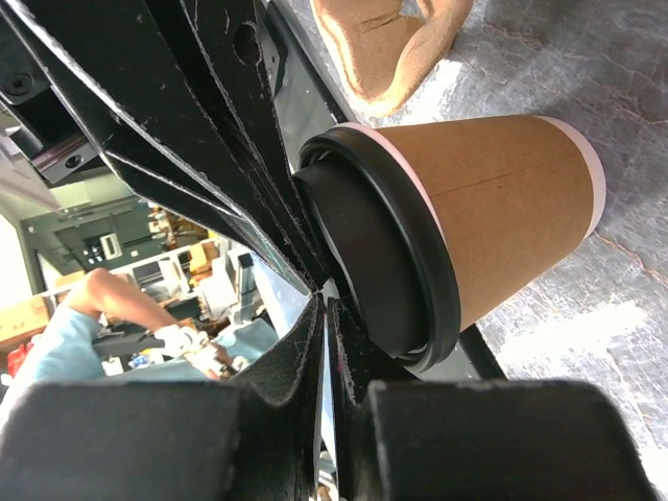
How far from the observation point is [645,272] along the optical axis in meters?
0.152

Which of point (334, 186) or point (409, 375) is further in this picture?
point (334, 186)

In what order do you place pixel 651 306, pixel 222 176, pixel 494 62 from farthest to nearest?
pixel 494 62
pixel 651 306
pixel 222 176

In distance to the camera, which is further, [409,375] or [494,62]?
[494,62]

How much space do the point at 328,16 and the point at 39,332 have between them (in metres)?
3.633

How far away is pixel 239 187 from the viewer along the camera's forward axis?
0.111 meters

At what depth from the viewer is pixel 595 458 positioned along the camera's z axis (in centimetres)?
3.1

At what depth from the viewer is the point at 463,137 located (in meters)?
0.132

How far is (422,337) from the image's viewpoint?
120 millimetres

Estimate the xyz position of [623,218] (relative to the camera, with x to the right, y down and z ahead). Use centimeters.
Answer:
(11.0, -1.2, 15.2)

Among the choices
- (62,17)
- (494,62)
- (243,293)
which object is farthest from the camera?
(243,293)

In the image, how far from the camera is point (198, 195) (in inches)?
5.07

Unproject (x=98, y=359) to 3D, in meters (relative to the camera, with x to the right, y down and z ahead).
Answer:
(-0.506, 0.234, 0.878)

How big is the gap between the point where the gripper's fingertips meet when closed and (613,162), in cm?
11.8

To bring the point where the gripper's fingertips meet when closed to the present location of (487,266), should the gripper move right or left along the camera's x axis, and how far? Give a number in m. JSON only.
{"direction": "right", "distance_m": 0.047}

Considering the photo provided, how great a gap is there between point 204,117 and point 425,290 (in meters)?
0.072

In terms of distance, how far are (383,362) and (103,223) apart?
520.4 cm

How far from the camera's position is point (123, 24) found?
7.9 centimetres

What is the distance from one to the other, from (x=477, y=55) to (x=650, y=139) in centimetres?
8.3

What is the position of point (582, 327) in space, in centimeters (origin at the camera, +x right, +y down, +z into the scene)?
(11.4, 3.4, 18.4)

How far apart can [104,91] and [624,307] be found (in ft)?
0.630

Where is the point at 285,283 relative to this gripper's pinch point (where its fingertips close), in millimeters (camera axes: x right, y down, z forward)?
(-70, 29, 485)

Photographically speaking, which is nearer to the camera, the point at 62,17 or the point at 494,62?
the point at 62,17

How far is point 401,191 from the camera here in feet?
0.363

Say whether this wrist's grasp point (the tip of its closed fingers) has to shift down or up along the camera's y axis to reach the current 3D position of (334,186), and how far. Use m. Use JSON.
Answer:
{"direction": "up", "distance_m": 0.040}

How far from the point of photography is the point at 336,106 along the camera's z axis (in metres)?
0.326

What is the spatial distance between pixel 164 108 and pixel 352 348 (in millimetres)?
70
